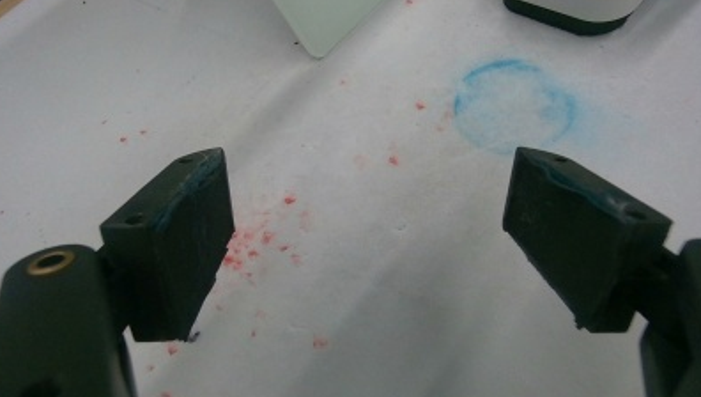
The camera sees point (554, 130) at a depth of 146mm.
Out of point (45, 272) and point (500, 6), the one further from the camera is point (500, 6).
The distance between the lens and point (39, 257) is 69mm.
Straight-line distance, point (500, 6) to point (45, 272): 201mm.
The range offset of point (27, 93) beyond point (254, 62) is 35mm.
The camera sees point (558, 369) at a depth of 110mm.
A string stretched from point (554, 130) to point (27, 93) would measure 301mm.
The 3D distance between point (558, 369) and point (254, 62) comes to 190mm.
